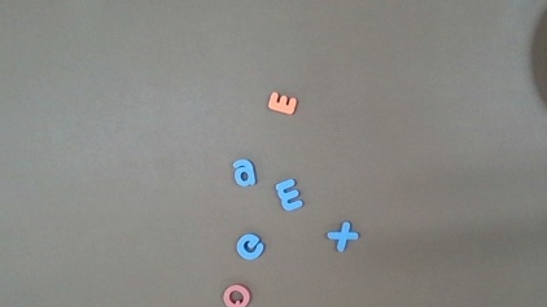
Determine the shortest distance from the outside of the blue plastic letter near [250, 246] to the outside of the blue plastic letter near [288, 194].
4.9 cm
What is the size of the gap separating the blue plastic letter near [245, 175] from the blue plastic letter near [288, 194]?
2.7 cm
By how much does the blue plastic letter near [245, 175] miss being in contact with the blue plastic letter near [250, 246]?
6.2 cm
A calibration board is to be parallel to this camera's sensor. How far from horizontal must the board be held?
5°
